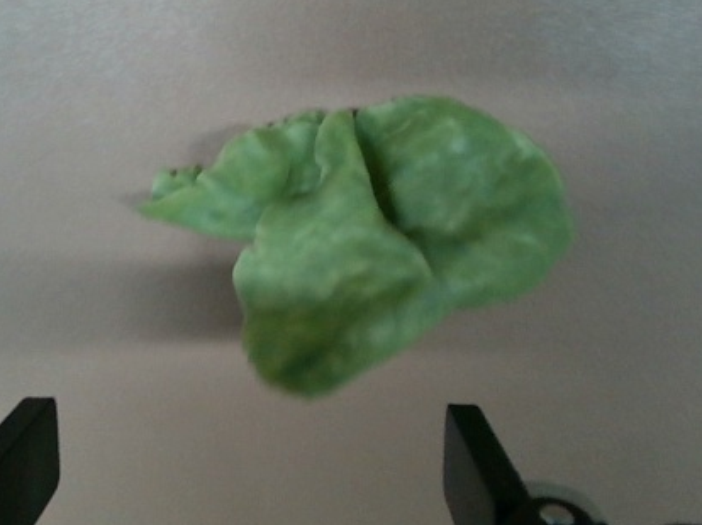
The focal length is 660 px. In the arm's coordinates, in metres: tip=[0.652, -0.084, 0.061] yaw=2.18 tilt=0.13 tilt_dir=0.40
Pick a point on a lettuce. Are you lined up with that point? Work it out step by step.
Lettuce: pixel (373, 239)
Spot straight below the gripper: (269, 321)
Offset right in the image ≈ 0.033 m
Offset up in the image ≈ 0.039 m
Image right, in the arm's axes = (cos(yaw), sin(yaw)) = (cos(2.18), sin(2.18)) = (-0.572, 0.820)
Image up, in the arm's axes = (-sin(yaw), cos(yaw)) = (-0.820, -0.572)
Move = offset right * image right + offset up * image up = 0.033 * (-0.572, 0.820) + 0.039 * (-0.820, -0.572) = (-0.051, 0.005) m
New position = tip + move = (0.652, -0.084) + (-0.051, 0.005) = (0.601, -0.079) m
Distance to move = sqrt((-0.051)^2 + 0.005^2) = 0.051 m
Lined up (within 0.02 m)? 0.051 >= 0.02, so no
